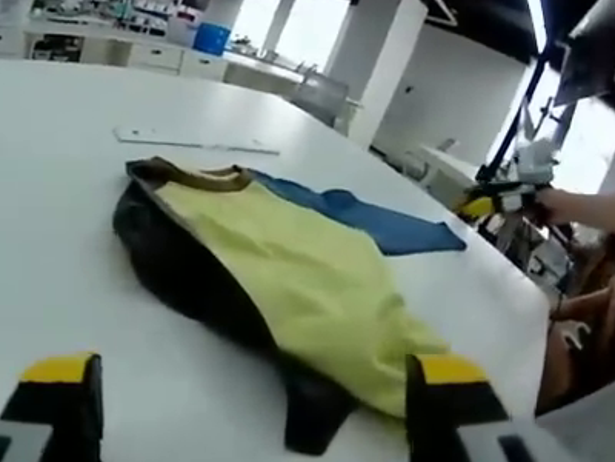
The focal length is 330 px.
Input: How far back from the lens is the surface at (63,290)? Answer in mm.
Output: 170mm
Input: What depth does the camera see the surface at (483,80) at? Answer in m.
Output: 4.004m
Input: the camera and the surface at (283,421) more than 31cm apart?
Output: No
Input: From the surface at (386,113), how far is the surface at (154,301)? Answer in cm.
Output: 544.1cm
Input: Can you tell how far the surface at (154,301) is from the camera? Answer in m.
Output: 0.204m
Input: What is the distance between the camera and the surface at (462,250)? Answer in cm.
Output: 57.9cm
